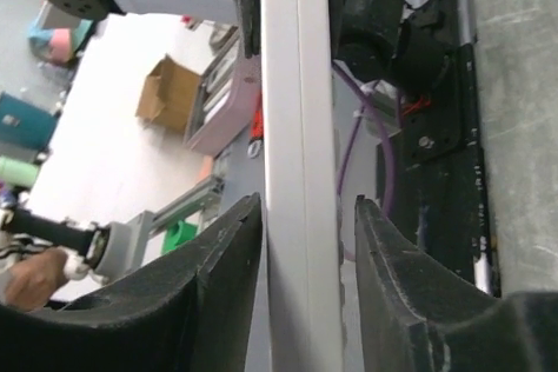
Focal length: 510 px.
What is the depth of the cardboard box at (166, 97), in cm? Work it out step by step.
True size ~ 37.1 cm
Edges: (159, 126), (177, 62)
Size in the image = sqrt((177 - 159)**2 + (126 - 62)**2) = 66 px
Distance = focal length * true size / size in the image = 510 * 37.1 / 66 = 286.7 cm
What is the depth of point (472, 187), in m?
0.433
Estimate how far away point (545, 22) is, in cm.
44.1
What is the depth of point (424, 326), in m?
0.053
